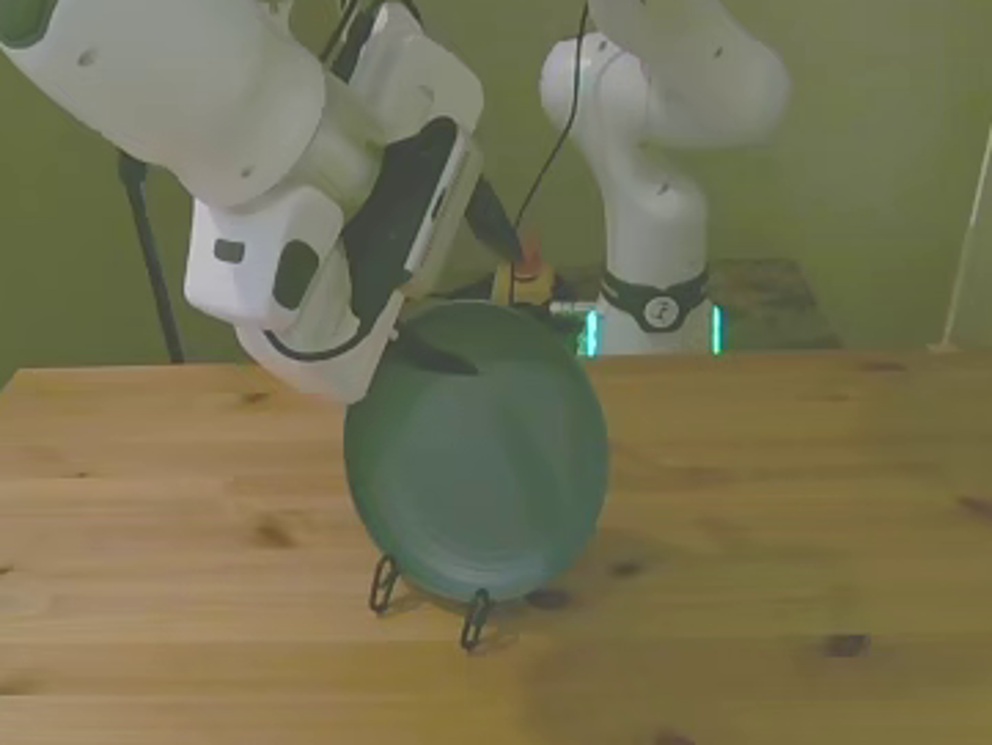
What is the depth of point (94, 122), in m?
0.44
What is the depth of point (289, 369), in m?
0.54
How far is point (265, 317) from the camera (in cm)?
50.3
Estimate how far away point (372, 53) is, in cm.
54.8
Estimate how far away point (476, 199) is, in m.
0.63
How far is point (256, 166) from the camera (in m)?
0.47
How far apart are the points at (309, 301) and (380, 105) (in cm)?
10.8
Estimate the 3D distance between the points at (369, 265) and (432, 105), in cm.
9.2
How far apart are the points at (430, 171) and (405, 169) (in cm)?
1.9
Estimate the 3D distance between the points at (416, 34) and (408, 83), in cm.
2.5
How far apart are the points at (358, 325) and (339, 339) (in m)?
0.01
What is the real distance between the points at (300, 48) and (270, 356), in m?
0.15
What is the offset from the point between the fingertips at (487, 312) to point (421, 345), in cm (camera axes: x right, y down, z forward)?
-3.8, 2.6, -5.7
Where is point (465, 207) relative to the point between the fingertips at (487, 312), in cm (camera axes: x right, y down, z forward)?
-1.2, -5.5, -5.4
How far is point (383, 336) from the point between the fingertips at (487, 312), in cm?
10.5
